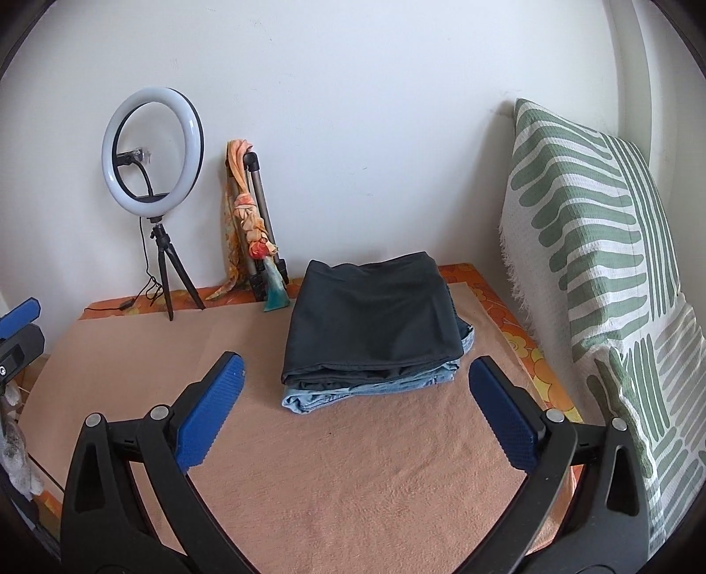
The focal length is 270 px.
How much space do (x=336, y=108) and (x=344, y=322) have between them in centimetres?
38.1

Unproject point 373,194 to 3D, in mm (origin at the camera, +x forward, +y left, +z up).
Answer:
(535, -39, 173)

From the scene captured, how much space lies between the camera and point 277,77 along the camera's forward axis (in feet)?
1.261

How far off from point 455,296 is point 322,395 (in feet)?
1.105

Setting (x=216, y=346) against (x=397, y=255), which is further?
(x=397, y=255)

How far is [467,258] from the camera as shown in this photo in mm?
651

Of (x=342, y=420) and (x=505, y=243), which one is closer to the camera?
(x=342, y=420)

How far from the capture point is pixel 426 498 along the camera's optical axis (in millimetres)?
224

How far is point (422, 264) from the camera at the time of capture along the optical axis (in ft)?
1.412

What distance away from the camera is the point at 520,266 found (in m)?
0.463

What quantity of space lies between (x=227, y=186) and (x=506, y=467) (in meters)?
0.631

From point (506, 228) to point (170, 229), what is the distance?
73.5 cm

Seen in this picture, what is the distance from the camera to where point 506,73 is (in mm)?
389

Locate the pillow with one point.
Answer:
[596,247]

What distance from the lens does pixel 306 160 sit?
1.574 ft

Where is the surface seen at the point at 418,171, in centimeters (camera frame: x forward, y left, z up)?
(51.9, -13.3, 22.2)

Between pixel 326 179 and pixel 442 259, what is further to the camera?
pixel 442 259

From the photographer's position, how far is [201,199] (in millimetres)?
489
